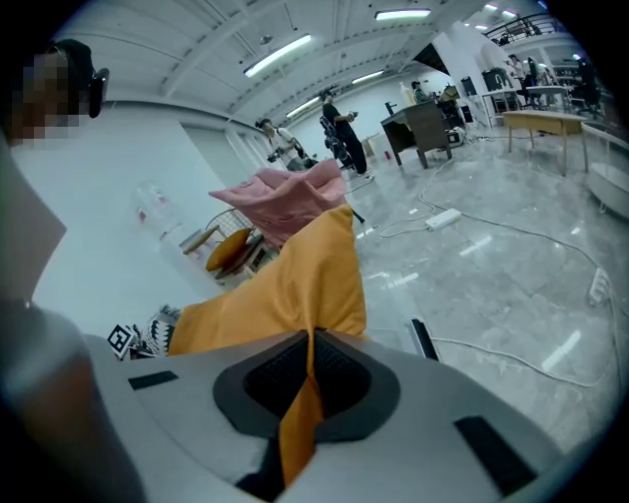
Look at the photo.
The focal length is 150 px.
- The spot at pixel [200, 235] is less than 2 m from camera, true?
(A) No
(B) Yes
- B
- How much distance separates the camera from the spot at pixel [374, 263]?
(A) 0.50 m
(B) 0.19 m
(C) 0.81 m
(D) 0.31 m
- C
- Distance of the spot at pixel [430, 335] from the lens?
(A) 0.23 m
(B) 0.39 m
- B
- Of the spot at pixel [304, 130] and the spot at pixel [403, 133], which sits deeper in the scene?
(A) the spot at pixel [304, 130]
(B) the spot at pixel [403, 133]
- A
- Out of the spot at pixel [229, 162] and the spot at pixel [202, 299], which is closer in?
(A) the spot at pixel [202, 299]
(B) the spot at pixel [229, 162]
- A
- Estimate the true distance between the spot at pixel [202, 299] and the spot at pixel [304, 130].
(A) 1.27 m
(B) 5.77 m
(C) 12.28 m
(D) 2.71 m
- B
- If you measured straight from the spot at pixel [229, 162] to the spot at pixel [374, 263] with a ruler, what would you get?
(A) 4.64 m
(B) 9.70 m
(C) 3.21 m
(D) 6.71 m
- C
